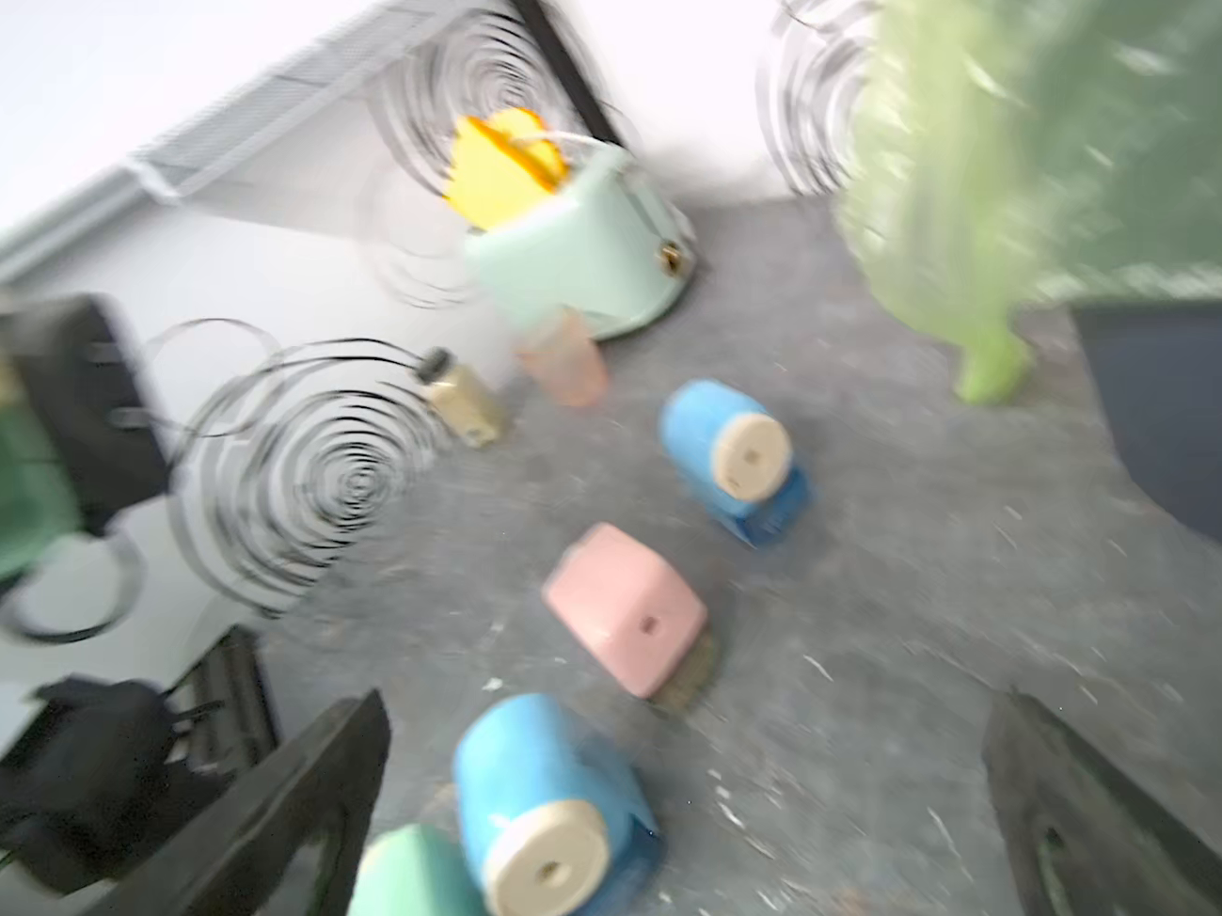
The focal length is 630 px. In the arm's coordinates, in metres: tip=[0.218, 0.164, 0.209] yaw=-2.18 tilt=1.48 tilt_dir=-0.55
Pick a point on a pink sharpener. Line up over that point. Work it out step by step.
Pink sharpener: at (621, 597)
Going straight down, the gripper lands: below the image
Gap right in the image: about -0.112 m
Gap up in the image: about 0.150 m
Image right, in the arm's axes = (cos(yaw), sin(yaw)) = (cos(-2.18), sin(-2.18)) = (-0.572, -0.820)
Image up, in the arm's axes = (-sin(yaw), cos(yaw)) = (0.820, -0.572)
Move = gap right * image right + gap up * image up = -0.112 * (-0.572, -0.820) + 0.150 * (0.820, -0.572) = (0.187, 0.006) m
New position = tip + move = (0.218, 0.164) + (0.187, 0.006) = (0.405, 0.170) m
Distance to move = sqrt(0.187^2 + 0.006^2) = 0.187 m
Lined up before moving (within 0.02 m)? 0.187 >= 0.02, so no
